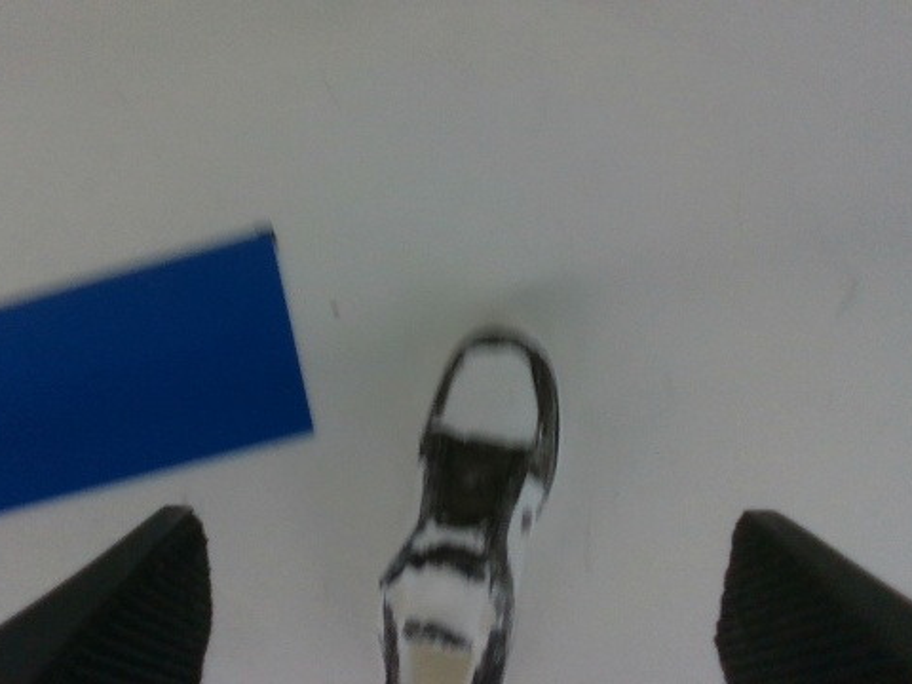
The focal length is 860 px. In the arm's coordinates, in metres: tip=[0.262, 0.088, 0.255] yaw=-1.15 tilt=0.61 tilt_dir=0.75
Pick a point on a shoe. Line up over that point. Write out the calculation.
Shoe: pixel (474, 512)
Spot straight below the gripper: (561, 553)
Offset right in the image: about -0.025 m
Offset up in the image: about 0.015 m
Image right, in the arm's axes = (cos(yaw), sin(yaw)) = (cos(-1.15), sin(-1.15)) = (0.408, -0.913)
Image up, in the arm's axes = (-sin(yaw), cos(yaw)) = (0.913, 0.408)
Move = offset right * image right + offset up * image up = -0.025 * (0.408, -0.913) + 0.015 * (0.913, 0.408) = (0.003, 0.029) m
Goal = tip + move = (0.262, 0.088) + (0.003, 0.029) = (0.265, 0.117) m
Length of the move = sqrt(0.003^2 + 0.029^2) = 0.029 m
Lined up before the move (within 0.02 m)? 0.029 >= 0.02, so no
